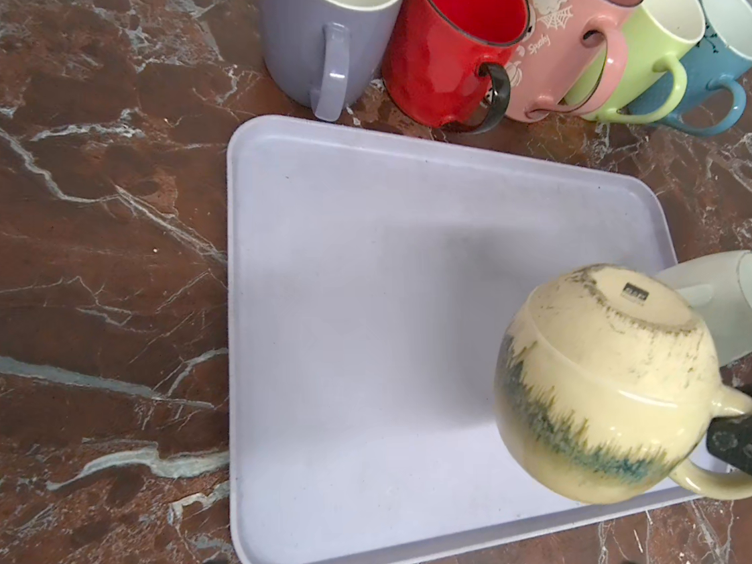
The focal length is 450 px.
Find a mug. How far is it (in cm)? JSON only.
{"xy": [602, 385], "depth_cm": 18.4}
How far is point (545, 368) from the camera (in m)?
0.19
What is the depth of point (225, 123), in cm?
30.0
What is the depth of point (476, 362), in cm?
31.9
